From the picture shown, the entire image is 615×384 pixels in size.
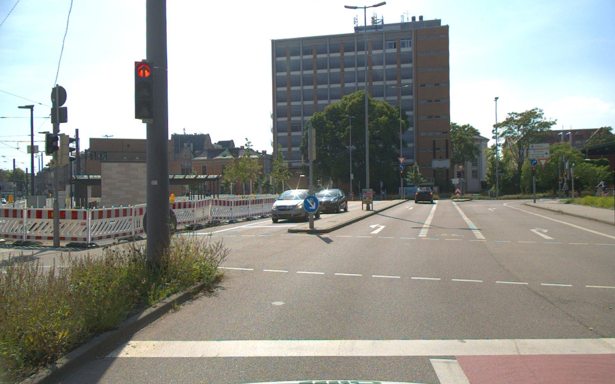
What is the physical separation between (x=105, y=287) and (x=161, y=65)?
3.49m

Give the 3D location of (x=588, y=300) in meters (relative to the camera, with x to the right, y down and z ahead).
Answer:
(3.84, 1.49, 7.18)

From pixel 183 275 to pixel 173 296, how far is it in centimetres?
86

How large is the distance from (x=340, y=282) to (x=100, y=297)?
4.14 meters

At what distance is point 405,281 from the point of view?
8647 mm

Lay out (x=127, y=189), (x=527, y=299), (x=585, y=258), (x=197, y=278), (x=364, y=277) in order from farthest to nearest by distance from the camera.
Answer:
(x=127, y=189) → (x=585, y=258) → (x=364, y=277) → (x=197, y=278) → (x=527, y=299)

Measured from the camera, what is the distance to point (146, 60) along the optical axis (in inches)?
305

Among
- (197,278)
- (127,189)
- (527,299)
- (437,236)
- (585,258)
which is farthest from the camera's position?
(127,189)

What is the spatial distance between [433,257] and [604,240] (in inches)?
290

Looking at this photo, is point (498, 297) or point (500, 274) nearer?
point (498, 297)

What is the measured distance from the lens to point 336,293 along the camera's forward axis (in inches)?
296

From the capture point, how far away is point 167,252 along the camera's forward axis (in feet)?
24.5

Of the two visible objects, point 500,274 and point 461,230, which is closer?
point 500,274

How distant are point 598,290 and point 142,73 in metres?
7.52

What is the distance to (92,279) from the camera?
5.82 meters

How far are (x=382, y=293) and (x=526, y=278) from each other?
9.73 ft

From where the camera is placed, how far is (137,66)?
24.5 feet

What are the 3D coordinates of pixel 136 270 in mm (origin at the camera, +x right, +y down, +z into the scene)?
(-2218, 984, 6532)

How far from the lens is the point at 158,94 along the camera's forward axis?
781cm

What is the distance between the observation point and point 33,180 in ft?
66.0

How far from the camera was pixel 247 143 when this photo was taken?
4584 cm

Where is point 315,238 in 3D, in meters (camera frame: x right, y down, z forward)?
(0.07, 1.43, 15.70)

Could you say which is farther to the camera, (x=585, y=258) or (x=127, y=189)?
(x=127, y=189)
